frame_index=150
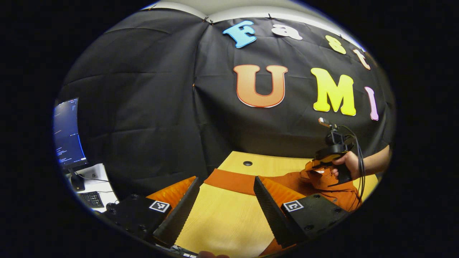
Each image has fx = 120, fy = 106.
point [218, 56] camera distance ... 64 centimeters
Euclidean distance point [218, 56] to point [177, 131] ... 64 centimeters
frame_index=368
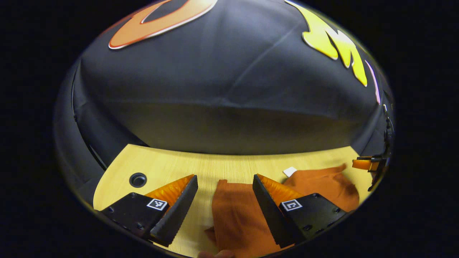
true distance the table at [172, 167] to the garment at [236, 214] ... 22 centimeters
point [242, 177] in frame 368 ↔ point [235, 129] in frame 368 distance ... 14 centimeters
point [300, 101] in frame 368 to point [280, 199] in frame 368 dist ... 21 centimeters
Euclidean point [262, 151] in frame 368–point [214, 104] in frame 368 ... 21 centimeters
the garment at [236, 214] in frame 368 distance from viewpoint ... 18 centimeters
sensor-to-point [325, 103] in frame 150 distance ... 48 centimeters
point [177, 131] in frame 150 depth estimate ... 64 centimeters
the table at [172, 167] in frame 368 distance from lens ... 28 centimeters
